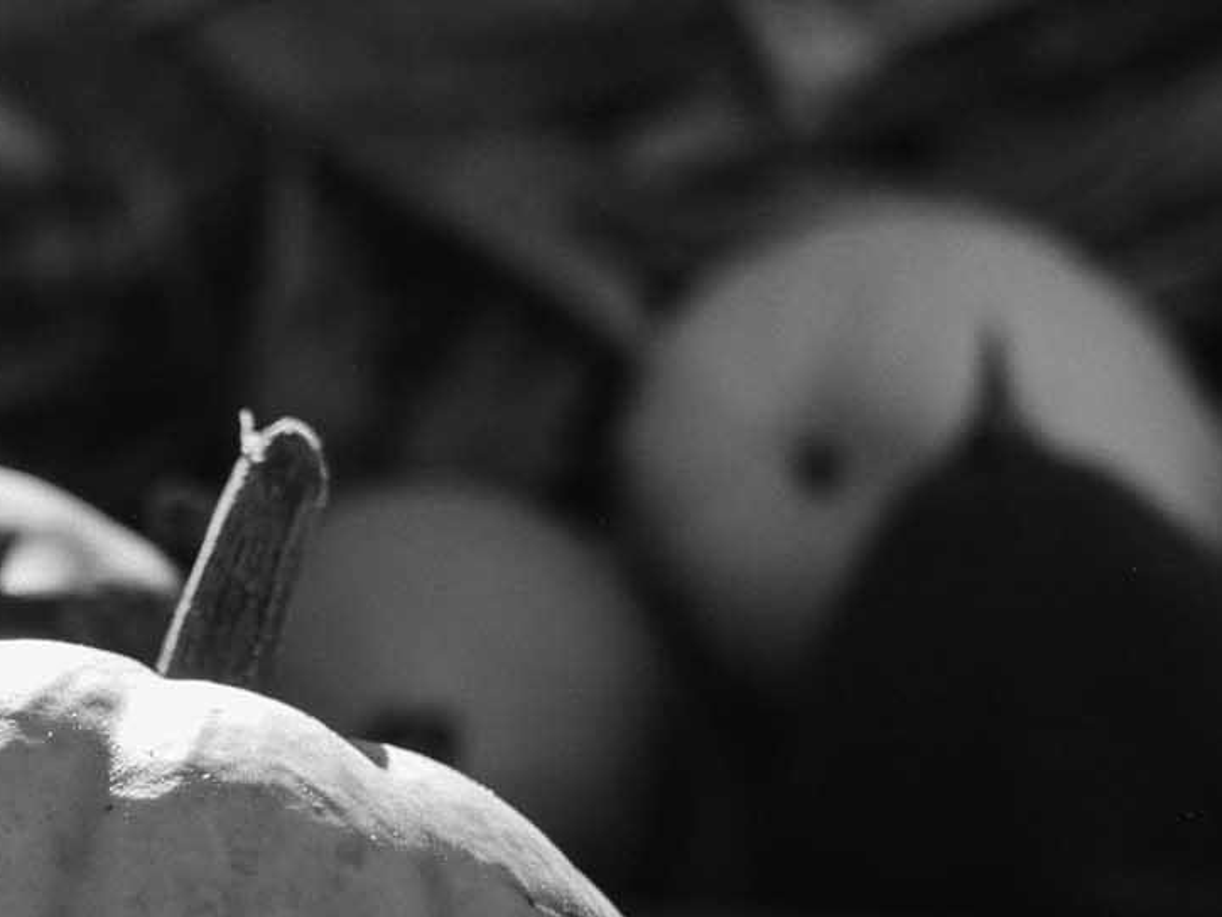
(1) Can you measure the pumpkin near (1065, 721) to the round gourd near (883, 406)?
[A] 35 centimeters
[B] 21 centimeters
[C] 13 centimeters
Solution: C
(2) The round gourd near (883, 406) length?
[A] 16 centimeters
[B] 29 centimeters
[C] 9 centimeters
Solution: C
